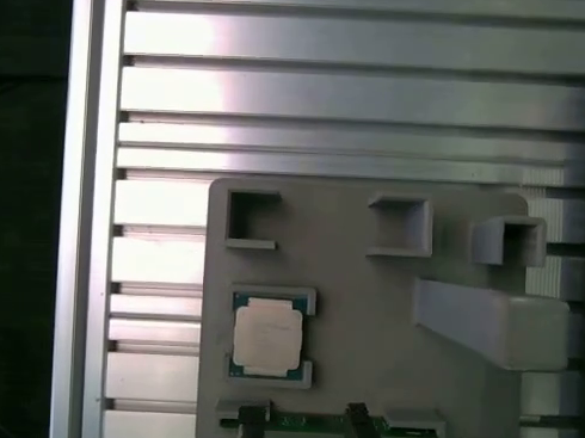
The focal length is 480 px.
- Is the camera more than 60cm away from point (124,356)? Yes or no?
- no
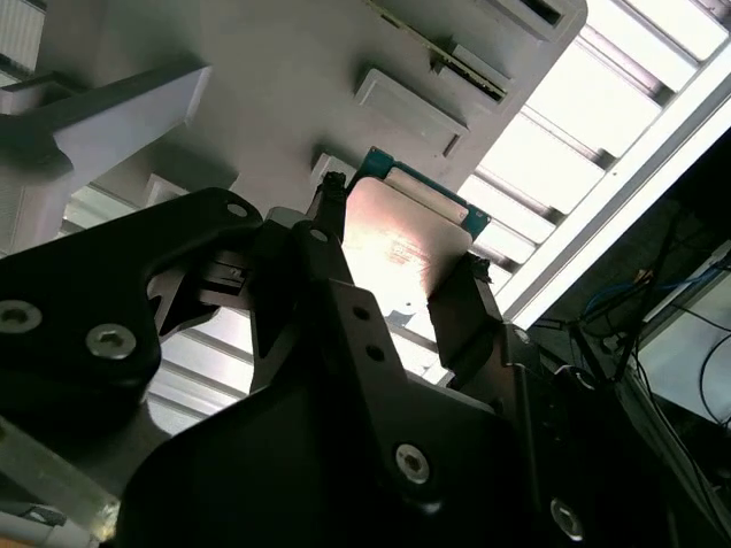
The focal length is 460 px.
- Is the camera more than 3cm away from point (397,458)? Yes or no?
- yes
